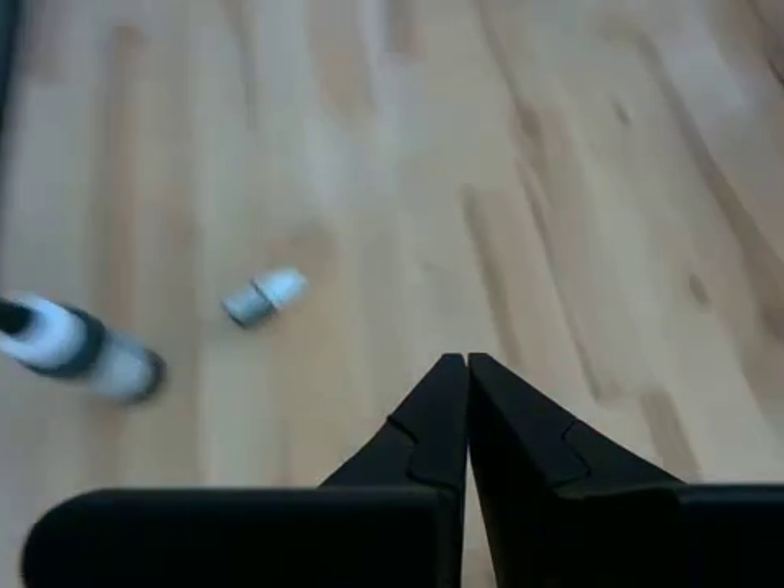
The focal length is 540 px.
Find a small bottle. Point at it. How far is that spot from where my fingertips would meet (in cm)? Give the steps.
Where the fingertips would meet: pixel (477, 384), depth: about 10.9 cm
Small bottle: pixel (59, 342), depth: about 23.4 cm
Forward = object depth - fingertip depth = 23.4 - 10.9 = 12.5 cm
Right of the fingertips: about -17.2 cm
Down from the fingertips: about 0.3 cm
Straight-line distance = sqrt(forward^2 + right^2 + down^2) = sqrt(12.5^2 + (-17.2)^2 + 0.3^2) = 21.3 cm
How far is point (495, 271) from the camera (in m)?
0.34
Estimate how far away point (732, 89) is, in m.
0.39
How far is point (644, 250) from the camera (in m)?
0.34
